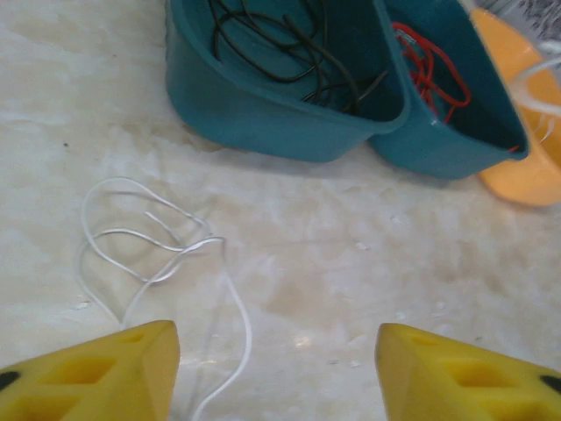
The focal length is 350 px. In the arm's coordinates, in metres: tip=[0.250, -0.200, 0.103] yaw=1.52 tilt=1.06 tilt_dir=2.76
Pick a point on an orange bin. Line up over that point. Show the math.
Orange bin: at (529, 181)
Spot straight below the gripper: (180, 366)
Error right in the image: about 0.313 m
Error up in the image: about 0.184 m
Image right, in the arm's axes = (cos(yaw), sin(yaw)) = (cos(1.52), sin(1.52)) = (0.051, 0.999)
Image up, in the arm's axes = (-sin(yaw), cos(yaw)) = (-0.999, 0.051)
Move = error right * image right + error up * image up = 0.313 * (0.051, 0.999) + 0.184 * (-0.999, 0.051) = (-0.168, 0.322) m
Goal = tip + move = (0.250, -0.200) + (-0.168, 0.322) = (0.082, 0.122) m
Length of the move = sqrt((-0.168)^2 + 0.322^2) = 0.363 m
Lined up already (within 0.02 m)? 0.363 >= 0.02, so no
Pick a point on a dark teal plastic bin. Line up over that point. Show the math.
Dark teal plastic bin: at (238, 109)
Spot straight below the gripper: (180, 366)
Error right in the image: about -0.001 m
Error up in the image: about 0.121 m
Image right, in the arm's axes = (cos(yaw), sin(yaw)) = (cos(1.52), sin(1.52)) = (0.051, 0.999)
Image up, in the arm's axes = (-sin(yaw), cos(yaw)) = (-0.999, 0.051)
Move = error right * image right + error up * image up = -0.001 * (0.051, 0.999) + 0.121 * (-0.999, 0.051) = (-0.121, 0.005) m
Goal = tip + move = (0.250, -0.200) + (-0.121, 0.005) = (0.129, -0.195) m
Length of the move = sqrt((-0.121)^2 + 0.005^2) = 0.121 m
Lined up already (within 0.02 m)? 0.121 >= 0.02, so no
